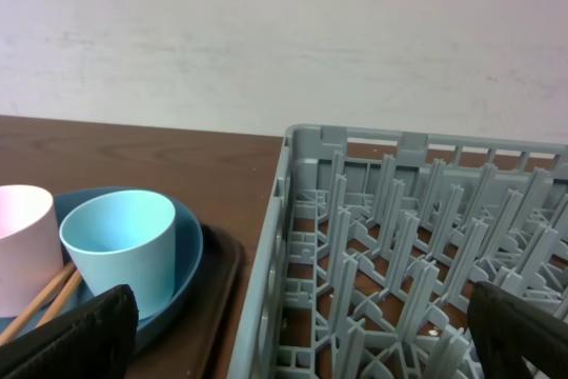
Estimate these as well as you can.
If this photo were flipped top to bottom, which half would the light blue cup near (x=116, y=231) appear in, right or left?
A. left
B. right
A
If the arm was aimed at the pink cup near (x=11, y=247) but stopped at the light blue cup near (x=116, y=231), on which side of its target did it miss, right or left?
A. right
B. left
A
If the arm reached for the image centre instead of the pink cup near (x=11, y=247), which way would it need to shift to reach the pink cup near (x=11, y=247), right or left?
A. right
B. left
B
